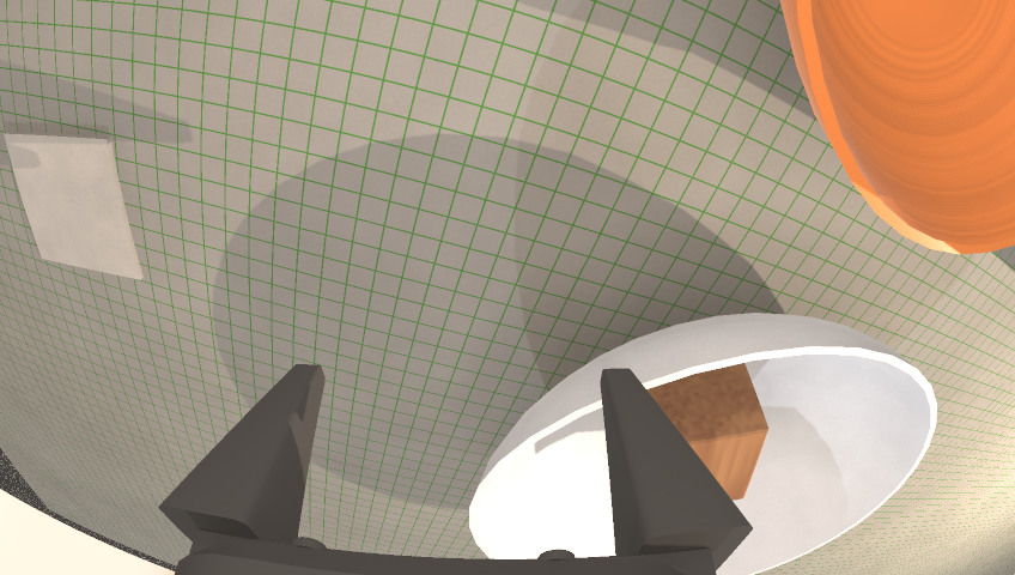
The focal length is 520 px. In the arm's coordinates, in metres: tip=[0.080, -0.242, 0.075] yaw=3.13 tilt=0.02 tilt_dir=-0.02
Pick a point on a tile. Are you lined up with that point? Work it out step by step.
Tile: at (74, 200)
Where the gripper would land: (478, 218)
Gap right in the picture: about -0.164 m
Gap up in the picture: about 0.013 m
Picture right, in the arm's axes = (cos(yaw), sin(yaw)) = (cos(3.13), sin(3.13)) = (-1.000, 0.012)
Picture up, in the arm's axes = (-sin(yaw), cos(yaw)) = (-0.012, -1.000)
Move = gap right * picture right + gap up * picture up = -0.164 * (-1.000, 0.012) + 0.013 * (-0.012, -1.000) = (0.164, -0.015) m
Target = tip + move = (0.080, -0.242) + (0.164, -0.015) = (0.244, -0.257) m
Length of the move = sqrt(0.164^2 + (-0.015)^2) = 0.165 m
Lined up (within 0.02 m)? 0.165 >= 0.02, so no
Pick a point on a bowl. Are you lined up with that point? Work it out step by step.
Bowl: at (803, 465)
Where the gripper would land: (478, 218)
Gap right in the picture: about 0.160 m
Gap up in the picture: about -0.122 m
Picture right, in the arm's axes = (cos(yaw), sin(yaw)) = (cos(3.13), sin(3.13)) = (-1.000, 0.012)
Picture up, in the arm's axes = (-sin(yaw), cos(yaw)) = (-0.012, -1.000)
Move = gap right * picture right + gap up * picture up = 0.160 * (-1.000, 0.012) + (-0.122) * (-0.012, -1.000) = (-0.159, 0.124) m
Target = tip + move = (0.080, -0.242) + (-0.159, 0.124) = (-0.079, -0.118) m
Length of the move = sqrt((-0.159)^2 + 0.124^2) = 0.202 m
Lined up (within 0.02 m)? 0.202 >= 0.02, so no
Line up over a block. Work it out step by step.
Block: at (718, 422)
Where the gripper would land: (478, 218)
Gap right in the picture: about 0.084 m
Gap up in the picture: about -0.054 m
Picture right, in the arm's axes = (cos(yaw), sin(yaw)) = (cos(3.13), sin(3.13)) = (-1.000, 0.012)
Picture up, in the arm's axes = (-sin(yaw), cos(yaw)) = (-0.012, -1.000)
Move = gap right * picture right + gap up * picture up = 0.084 * (-1.000, 0.012) + (-0.054) * (-0.012, -1.000) = (-0.083, 0.055) m
Target = tip + move = (0.080, -0.242) + (-0.083, 0.055) = (-0.003, -0.187) m
Length of the move = sqrt((-0.083)^2 + 0.055^2) = 0.100 m
Already lined up (within 0.02 m)? 0.100 >= 0.02, so no
